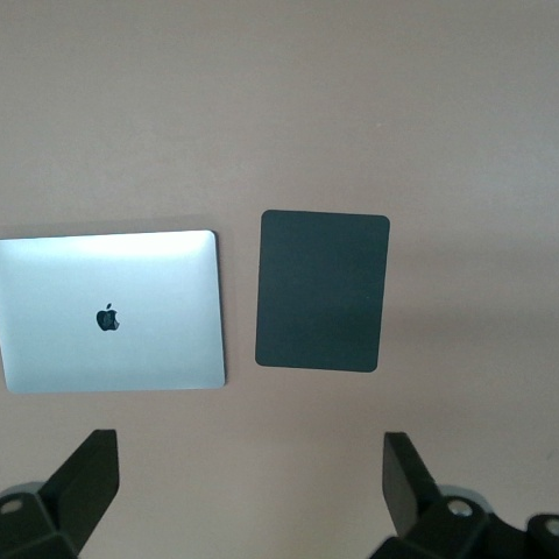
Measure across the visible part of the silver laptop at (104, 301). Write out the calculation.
Real size ≈ 21.1 cm
Edge pixels: (101, 236), (109, 391)
Apparent size = √((109 − 101)² + (391 − 236)²) = 155 px
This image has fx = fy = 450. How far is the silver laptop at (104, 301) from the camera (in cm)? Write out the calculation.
Depth = focal length × real size / apparent size = 450 × 21.1 / 155 = 61.3 cm
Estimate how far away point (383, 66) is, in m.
0.55
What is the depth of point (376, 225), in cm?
57.8
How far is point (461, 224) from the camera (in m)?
0.58
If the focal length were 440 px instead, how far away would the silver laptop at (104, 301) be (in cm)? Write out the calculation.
Depth = focal length × real size / apparent size = 440 × 21.1 / 155 = 59.9 cm
